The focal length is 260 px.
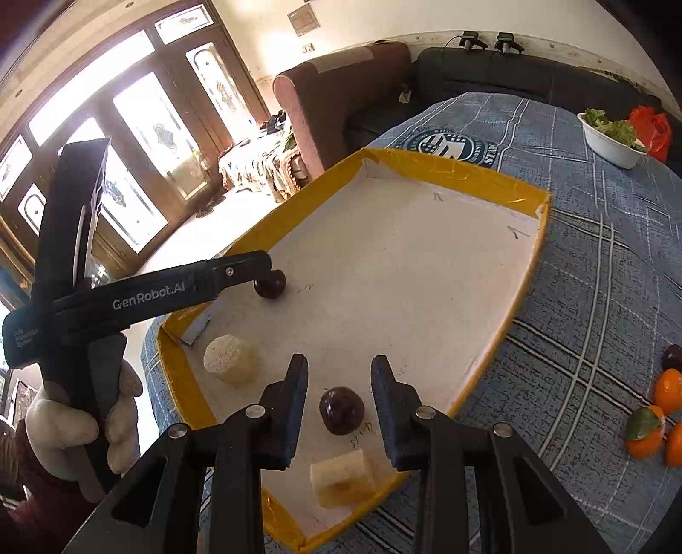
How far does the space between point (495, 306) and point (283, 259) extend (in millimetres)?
197

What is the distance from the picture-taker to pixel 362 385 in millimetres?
163

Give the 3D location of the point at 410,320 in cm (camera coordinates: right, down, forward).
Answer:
(5.2, 1.9, 18.1)

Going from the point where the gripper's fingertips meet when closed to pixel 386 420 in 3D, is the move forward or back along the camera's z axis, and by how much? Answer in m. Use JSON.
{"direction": "back", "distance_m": 0.049}

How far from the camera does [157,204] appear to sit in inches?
88.40

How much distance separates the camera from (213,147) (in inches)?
94.38

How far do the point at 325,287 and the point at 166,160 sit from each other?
9.776 feet

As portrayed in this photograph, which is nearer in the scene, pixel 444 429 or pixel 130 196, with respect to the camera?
pixel 444 429

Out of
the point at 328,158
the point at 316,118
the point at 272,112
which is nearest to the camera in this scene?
the point at 316,118

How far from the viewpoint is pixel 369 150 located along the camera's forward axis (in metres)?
0.282

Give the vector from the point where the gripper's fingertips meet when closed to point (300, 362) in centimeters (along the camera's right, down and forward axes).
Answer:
(-1.7, -0.7, -2.1)

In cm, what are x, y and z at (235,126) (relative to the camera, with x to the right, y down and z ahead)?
(-119.8, -196.3, 244.0)

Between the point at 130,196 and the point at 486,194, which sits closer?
the point at 486,194

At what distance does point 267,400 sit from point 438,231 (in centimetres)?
20.4

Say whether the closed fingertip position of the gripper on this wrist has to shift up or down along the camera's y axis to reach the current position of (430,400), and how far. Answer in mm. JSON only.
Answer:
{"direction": "down", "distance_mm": 28}

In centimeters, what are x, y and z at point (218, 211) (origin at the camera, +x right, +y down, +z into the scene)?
(-115.6, -80.8, 227.2)

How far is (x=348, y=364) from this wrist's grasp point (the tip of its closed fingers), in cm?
4.8

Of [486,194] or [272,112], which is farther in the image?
[272,112]

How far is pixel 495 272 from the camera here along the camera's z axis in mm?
180

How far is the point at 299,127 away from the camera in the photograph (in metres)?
1.125

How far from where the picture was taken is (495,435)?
62mm

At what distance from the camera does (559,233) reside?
0.584ft

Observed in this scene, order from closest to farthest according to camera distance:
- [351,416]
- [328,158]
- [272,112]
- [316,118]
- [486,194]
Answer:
[351,416] < [486,194] < [316,118] < [328,158] < [272,112]

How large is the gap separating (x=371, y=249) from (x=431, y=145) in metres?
0.224

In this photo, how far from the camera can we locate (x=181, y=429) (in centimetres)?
6.5

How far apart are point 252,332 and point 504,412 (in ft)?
0.666

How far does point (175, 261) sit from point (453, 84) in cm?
246.1
